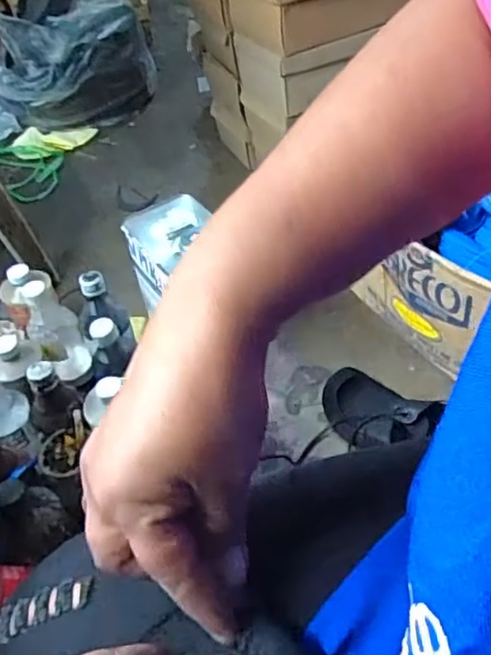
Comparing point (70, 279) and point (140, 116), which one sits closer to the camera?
point (70, 279)

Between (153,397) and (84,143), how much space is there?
1.337 m

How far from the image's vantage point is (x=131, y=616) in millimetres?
291

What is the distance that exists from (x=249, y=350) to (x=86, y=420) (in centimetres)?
53.9

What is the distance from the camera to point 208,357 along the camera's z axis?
0.785 ft

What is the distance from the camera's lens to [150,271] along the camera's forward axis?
0.825 metres

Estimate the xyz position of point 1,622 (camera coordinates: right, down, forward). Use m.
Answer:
(-0.116, 0.140, 0.315)

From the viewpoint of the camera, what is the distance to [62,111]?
142.8cm

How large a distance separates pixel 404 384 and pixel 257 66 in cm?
60.1

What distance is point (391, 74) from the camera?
0.812 ft

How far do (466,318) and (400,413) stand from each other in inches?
5.91

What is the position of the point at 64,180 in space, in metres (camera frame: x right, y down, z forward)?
(-0.381, -0.313, 1.337)

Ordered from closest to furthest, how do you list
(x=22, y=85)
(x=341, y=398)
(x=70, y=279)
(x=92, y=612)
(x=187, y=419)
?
(x=187, y=419) → (x=92, y=612) → (x=341, y=398) → (x=70, y=279) → (x=22, y=85)

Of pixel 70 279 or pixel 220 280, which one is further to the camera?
pixel 70 279

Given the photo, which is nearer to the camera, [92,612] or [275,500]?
[92,612]

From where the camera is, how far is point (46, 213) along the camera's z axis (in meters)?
1.312

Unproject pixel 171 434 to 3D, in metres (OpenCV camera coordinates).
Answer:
(-0.027, 0.039, 0.237)

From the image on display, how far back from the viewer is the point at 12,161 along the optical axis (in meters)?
1.433

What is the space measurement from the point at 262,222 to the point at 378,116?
0.063 meters

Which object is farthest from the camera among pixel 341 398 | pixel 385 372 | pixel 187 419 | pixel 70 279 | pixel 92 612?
pixel 70 279

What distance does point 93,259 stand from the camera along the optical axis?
1.168m

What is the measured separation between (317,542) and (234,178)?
1.093 m

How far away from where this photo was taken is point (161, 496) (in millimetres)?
242
